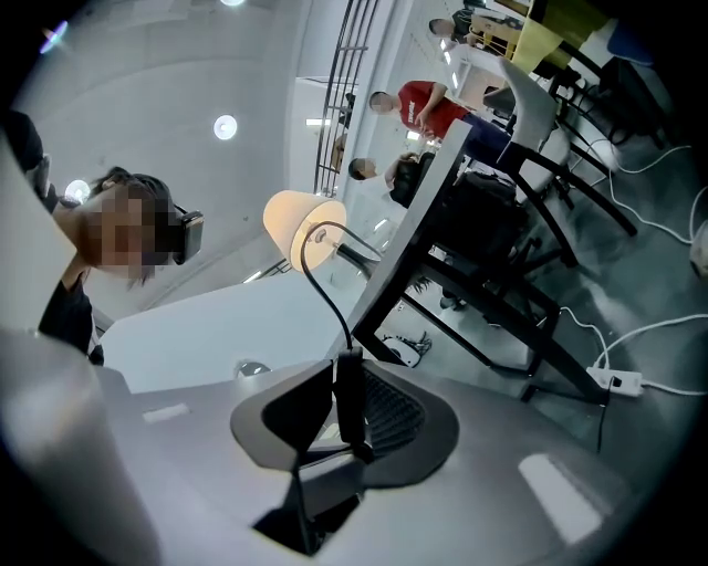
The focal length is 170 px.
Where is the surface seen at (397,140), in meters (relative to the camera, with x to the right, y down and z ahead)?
(1.088, -3.171, 3.098)

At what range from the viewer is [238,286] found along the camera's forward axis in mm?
2310

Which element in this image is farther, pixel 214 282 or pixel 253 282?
pixel 214 282

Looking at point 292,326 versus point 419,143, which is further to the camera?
point 419,143

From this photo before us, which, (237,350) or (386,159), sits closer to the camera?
(237,350)

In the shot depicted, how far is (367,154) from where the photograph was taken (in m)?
2.669

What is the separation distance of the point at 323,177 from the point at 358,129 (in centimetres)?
157.5

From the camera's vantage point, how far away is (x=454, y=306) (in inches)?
60.43

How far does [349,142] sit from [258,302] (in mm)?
3198

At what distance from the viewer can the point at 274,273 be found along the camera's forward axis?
448.7cm

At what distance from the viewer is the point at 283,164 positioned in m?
4.042

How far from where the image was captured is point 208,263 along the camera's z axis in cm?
416.6

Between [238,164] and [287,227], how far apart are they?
4.780 meters

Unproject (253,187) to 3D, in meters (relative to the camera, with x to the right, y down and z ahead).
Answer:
(-2.694, -2.587, 3.963)

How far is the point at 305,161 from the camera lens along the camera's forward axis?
4131mm

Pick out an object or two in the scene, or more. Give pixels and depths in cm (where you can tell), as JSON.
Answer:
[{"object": "inline switch", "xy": [349, 405], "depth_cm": 9.5}, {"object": "power strip", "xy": [620, 381]}]

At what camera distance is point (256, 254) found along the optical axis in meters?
5.366

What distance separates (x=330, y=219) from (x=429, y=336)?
6.132 feet
